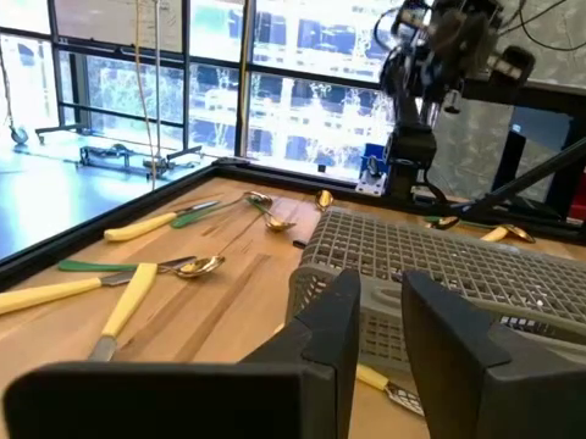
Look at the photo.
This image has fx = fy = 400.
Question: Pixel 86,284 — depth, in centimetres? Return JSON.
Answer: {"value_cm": 41.3}

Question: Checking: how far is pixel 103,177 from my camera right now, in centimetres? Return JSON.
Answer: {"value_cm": 317.2}

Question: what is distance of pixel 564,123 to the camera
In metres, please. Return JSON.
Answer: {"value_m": 1.036}

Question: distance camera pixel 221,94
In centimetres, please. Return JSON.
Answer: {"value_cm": 350.1}

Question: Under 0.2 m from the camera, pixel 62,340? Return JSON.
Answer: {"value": false}

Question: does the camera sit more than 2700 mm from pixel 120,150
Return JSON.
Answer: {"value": true}

